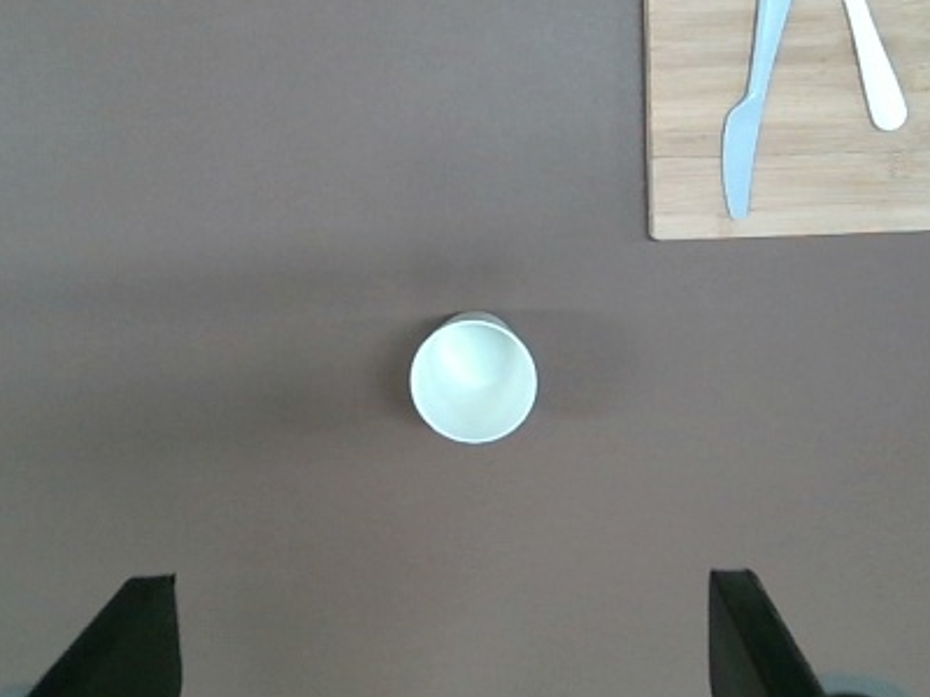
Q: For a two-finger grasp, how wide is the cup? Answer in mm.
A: 80
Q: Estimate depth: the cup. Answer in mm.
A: 599
